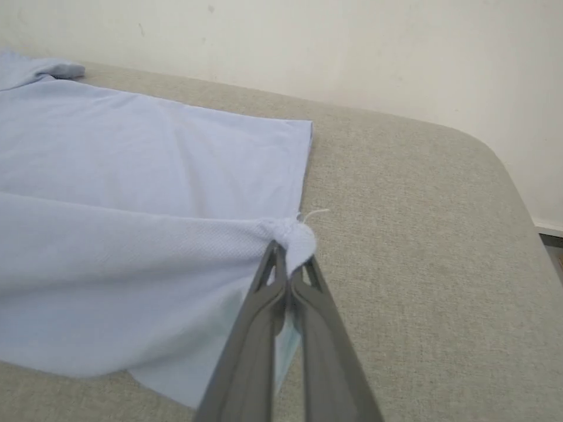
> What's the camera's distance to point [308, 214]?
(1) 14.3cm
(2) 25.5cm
2
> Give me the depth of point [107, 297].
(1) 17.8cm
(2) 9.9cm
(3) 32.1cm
1
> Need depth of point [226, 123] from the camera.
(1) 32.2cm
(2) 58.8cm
1
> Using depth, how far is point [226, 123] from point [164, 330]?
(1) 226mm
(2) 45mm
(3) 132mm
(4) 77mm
1
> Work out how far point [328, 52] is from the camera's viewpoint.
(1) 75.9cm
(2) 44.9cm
2
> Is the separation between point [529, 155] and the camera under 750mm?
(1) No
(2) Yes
2
